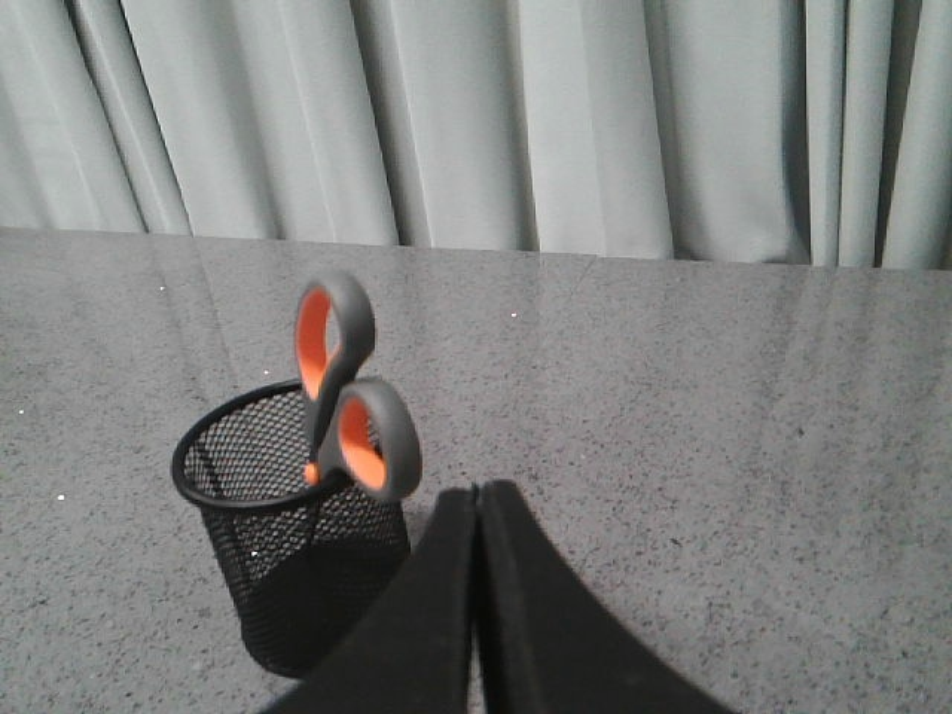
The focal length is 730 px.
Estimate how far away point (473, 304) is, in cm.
61.8
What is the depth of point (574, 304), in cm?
59.8
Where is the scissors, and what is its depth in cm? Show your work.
Location: (359, 424)
Edge pixels: (349, 274), (364, 489)
Span in pixels = √((364 − 349)² + (489 − 274)²) = 216 px
Actual span ≈ 7.0 cm
Distance = focal length × actual span / span in pixels = 730 × 7.0 / 216 = 23.7 cm
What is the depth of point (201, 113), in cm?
77.7
